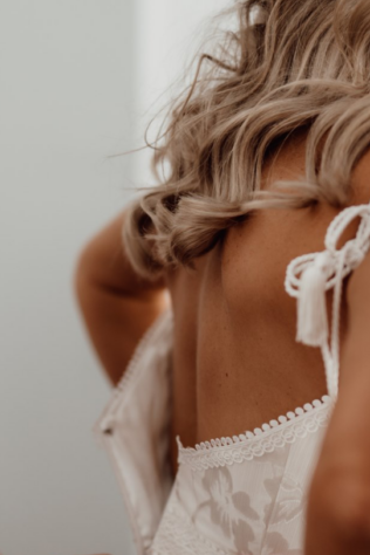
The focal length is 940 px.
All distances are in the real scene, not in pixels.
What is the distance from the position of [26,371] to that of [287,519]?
6.75 ft

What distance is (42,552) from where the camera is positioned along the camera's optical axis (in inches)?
108

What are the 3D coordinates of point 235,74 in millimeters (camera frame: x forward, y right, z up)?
(879, 46, 183)

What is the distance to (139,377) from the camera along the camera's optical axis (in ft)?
3.42

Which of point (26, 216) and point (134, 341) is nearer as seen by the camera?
point (134, 341)

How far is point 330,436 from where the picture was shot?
0.49 meters

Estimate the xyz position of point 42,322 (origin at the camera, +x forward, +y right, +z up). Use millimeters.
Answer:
(2734, -416, -132)

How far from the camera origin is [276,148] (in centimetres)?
78

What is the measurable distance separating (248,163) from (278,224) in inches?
3.2

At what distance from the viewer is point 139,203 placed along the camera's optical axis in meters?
0.96

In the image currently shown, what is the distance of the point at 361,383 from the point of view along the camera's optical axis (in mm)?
486

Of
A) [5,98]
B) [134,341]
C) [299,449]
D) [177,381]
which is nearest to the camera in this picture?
[299,449]

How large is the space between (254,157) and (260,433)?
0.22 meters

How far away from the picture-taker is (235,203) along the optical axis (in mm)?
767

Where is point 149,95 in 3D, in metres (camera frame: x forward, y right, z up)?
(1.95, -0.07, 0.37)

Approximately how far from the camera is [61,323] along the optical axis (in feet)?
8.99

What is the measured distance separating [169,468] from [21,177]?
5.86 ft

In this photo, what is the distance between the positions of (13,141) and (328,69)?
2024 mm

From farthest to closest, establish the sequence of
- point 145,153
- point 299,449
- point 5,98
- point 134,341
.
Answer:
1. point 5,98
2. point 145,153
3. point 134,341
4. point 299,449

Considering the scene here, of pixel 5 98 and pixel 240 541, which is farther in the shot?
pixel 5 98

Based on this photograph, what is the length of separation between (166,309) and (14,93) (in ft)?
5.41

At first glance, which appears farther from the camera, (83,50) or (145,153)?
(83,50)

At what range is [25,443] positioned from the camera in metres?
2.75
